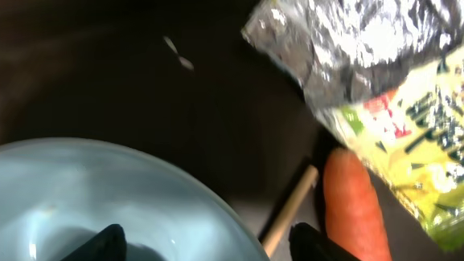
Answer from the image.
[INFO] the wrapper depth along approach from the fingertips (cm): 2
[INFO] alignment offset from the tool axis to the wrapper (cm): 7 to the right / 5 up
